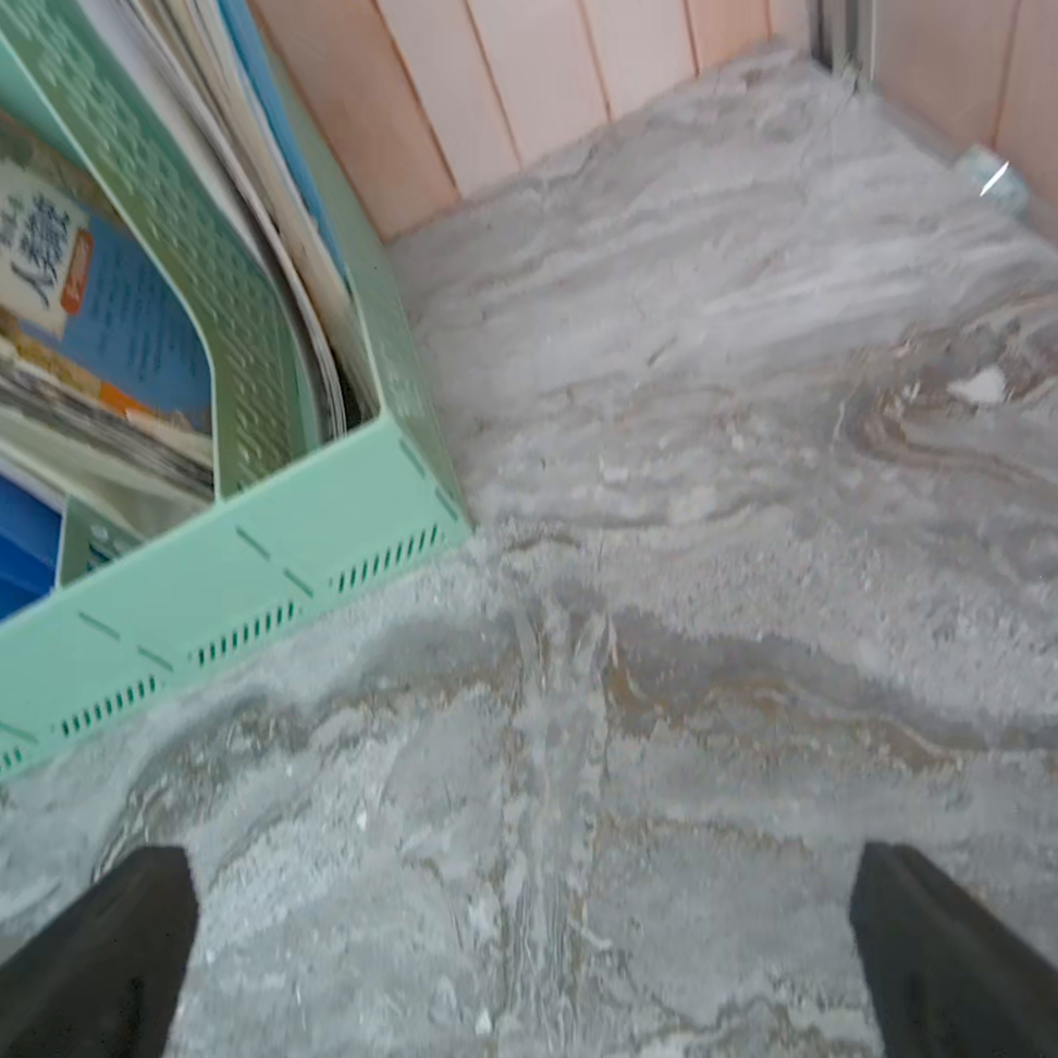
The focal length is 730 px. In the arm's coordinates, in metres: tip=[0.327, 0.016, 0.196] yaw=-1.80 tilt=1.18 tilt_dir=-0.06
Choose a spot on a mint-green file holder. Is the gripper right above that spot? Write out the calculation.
Mint-green file holder: pixel (160, 661)
Spot straight below the gripper: (744, 1014)
Offset right in the image ≈ -0.253 m
Offset up in the image ≈ 0.134 m
Image right, in the arm's axes = (cos(yaw), sin(yaw)) = (cos(-1.80), sin(-1.80)) = (-0.227, -0.974)
Image up, in the arm's axes = (-sin(yaw), cos(yaw)) = (0.974, -0.227)
Move = offset right * image right + offset up * image up = -0.253 * (-0.227, -0.974) + 0.134 * (0.974, -0.227) = (0.188, 0.216) m
Target = tip + move = (0.327, 0.016) + (0.188, 0.216) = (0.515, 0.232) m
Distance to move = sqrt(0.188^2 + 0.216^2) = 0.286 m
Lined up (within 0.02 m)? 0.286 >= 0.02, so no
